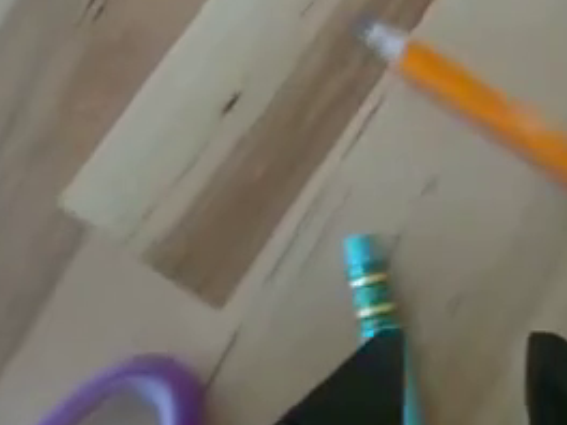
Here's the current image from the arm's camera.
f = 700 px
Query: Please tell me whether the point at (443, 217) or the point at (359, 391) is farther from the camera.
Result: That's the point at (443, 217).
Query: Give an estimate of the distance between the point at (134, 153) and the point at (359, 391).
Result: 0.100 m or so.
Query: Give me the range from the camera to the point at (495, 303).
Result: About 0.150 m.
